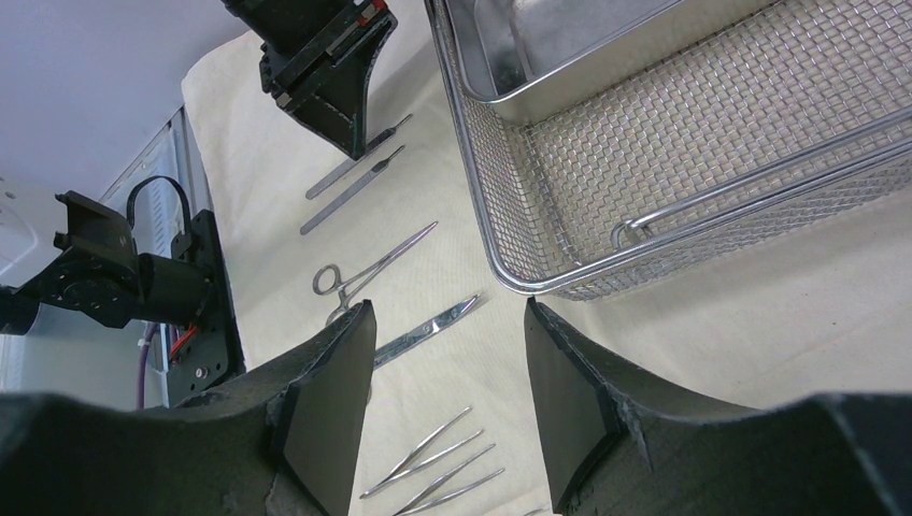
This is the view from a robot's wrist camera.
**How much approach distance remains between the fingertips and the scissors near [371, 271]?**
About 0.140 meters, forward only.

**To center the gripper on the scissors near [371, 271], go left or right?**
Left, judging by the image.

